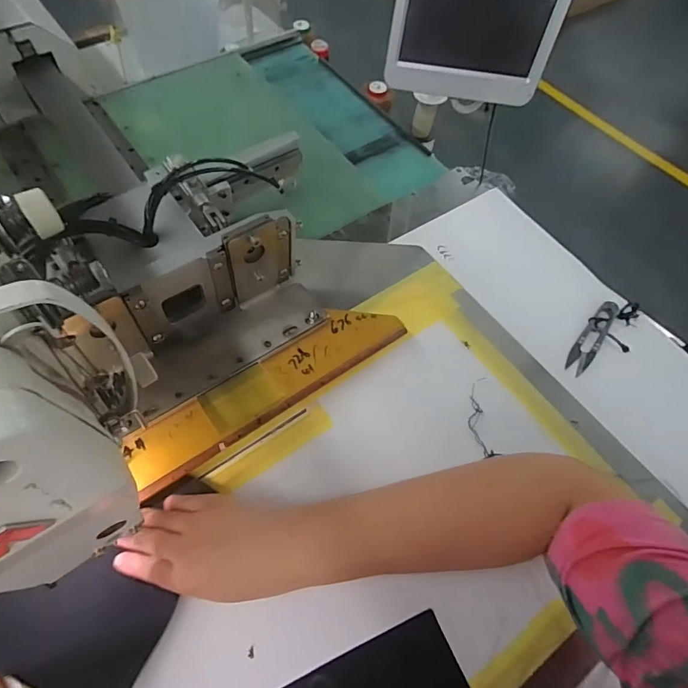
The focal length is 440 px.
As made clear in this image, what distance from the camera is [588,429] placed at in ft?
1.408

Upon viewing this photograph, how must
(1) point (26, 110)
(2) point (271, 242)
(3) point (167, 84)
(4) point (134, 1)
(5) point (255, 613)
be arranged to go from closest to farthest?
(5) point (255, 613) < (2) point (271, 242) < (1) point (26, 110) < (3) point (167, 84) < (4) point (134, 1)

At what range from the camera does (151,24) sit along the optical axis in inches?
28.50

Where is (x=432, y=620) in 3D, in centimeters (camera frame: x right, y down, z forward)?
(6.9, 21.6, 33.6)

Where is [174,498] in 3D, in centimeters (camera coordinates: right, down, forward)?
(-13.6, 12.5, 33.8)

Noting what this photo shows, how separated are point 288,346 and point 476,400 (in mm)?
190

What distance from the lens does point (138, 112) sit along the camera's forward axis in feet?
1.942

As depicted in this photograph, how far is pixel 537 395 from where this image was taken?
0.440m

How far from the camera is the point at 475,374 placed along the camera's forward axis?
0.448 metres

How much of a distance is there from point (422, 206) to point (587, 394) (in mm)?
286

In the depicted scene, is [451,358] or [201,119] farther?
[201,119]

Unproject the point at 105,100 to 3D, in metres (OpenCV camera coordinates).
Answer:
(-0.322, -0.326, 0.591)

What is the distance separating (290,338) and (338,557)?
0.193 meters

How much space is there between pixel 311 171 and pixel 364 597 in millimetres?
474

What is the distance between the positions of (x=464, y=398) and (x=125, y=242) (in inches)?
13.32

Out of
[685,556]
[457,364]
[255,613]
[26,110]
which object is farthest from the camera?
[26,110]

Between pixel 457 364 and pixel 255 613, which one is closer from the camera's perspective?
pixel 255 613

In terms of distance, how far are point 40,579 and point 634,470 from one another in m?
0.470

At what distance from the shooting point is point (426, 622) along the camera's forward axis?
33.7cm

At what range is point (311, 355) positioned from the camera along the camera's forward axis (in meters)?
0.412

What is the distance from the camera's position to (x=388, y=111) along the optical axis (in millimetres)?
690

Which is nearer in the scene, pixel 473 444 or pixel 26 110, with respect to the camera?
pixel 473 444

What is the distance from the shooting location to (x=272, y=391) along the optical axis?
1.305 feet
